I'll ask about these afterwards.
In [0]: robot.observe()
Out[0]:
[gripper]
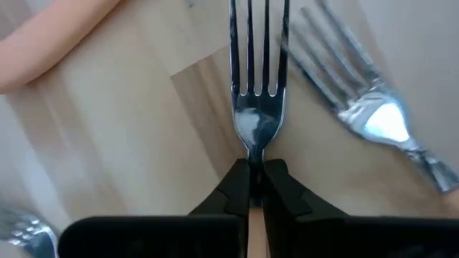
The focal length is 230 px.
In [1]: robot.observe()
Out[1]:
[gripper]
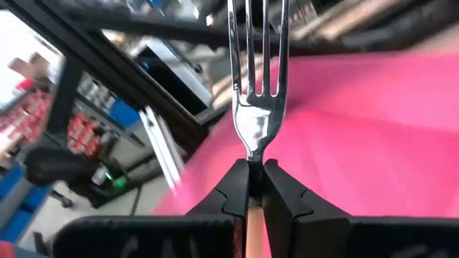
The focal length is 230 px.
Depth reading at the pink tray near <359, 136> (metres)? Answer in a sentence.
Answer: The camera is separated from the pink tray near <359, 136> by 0.217 m.
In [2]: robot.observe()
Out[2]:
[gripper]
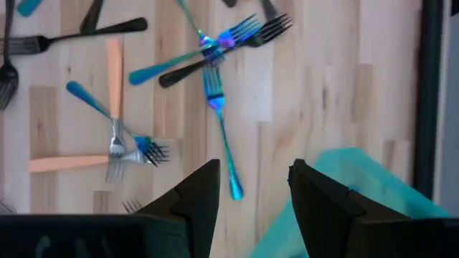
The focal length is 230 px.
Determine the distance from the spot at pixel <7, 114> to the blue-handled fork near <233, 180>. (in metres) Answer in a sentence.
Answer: The straight-line distance between the spot at pixel <7, 114> and the blue-handled fork near <233, 180> is 0.338 m.
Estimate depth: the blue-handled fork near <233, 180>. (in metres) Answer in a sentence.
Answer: In camera coordinates, the blue-handled fork near <233, 180> has a depth of 0.344 m.
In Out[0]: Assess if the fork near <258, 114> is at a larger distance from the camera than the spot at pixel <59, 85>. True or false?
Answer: false
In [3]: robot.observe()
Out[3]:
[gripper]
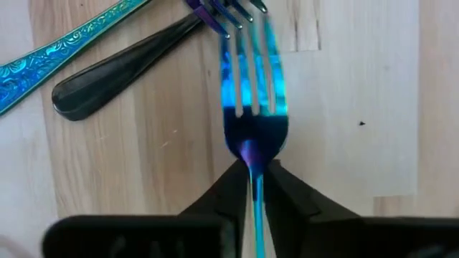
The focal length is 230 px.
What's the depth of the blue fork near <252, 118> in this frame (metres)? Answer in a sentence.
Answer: From the viewpoint of this photo, the blue fork near <252, 118> is 0.102 m away.
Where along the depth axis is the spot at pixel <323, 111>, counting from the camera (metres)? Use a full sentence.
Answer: The distance between the camera and the spot at pixel <323, 111> comes out to 0.105 m.
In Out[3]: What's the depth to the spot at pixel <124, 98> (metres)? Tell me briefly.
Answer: The depth of the spot at pixel <124, 98> is 0.104 m.
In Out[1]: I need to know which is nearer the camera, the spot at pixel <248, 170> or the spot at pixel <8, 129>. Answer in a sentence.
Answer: Between the spot at pixel <248, 170> and the spot at pixel <8, 129>, the one that comes first in depth is the spot at pixel <248, 170>.
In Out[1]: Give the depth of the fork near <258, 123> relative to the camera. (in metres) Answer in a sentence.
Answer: In camera coordinates, the fork near <258, 123> has a depth of 0.094 m.
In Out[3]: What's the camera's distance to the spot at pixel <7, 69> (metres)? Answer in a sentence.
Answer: The scene depth at the spot at pixel <7, 69> is 0.102 m.
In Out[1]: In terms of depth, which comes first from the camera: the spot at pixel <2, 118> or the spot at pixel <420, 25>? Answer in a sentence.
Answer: Of the spot at pixel <420, 25> and the spot at pixel <2, 118>, the one nearer the lens is the spot at pixel <420, 25>.
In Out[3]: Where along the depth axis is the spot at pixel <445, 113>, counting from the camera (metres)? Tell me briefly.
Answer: The depth of the spot at pixel <445, 113> is 0.105 m.
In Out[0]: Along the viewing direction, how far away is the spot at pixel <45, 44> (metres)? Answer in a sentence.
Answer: The scene depth at the spot at pixel <45, 44> is 0.113 m.
